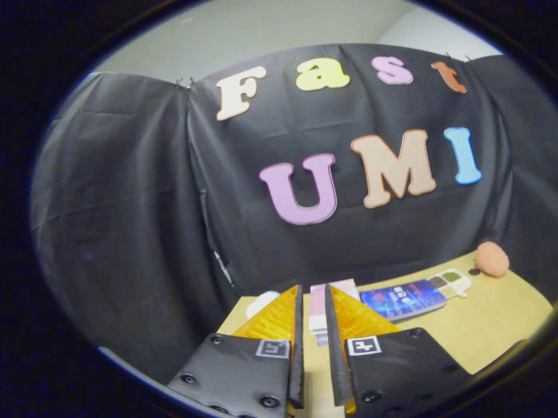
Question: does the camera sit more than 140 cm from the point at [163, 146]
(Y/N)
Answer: N

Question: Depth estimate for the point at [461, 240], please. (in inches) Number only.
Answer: 22.9

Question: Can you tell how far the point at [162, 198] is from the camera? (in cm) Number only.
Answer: 62.7

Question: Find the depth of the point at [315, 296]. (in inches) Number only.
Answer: 22.0

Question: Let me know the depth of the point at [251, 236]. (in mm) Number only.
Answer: 876

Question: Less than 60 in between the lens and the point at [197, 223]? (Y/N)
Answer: Y

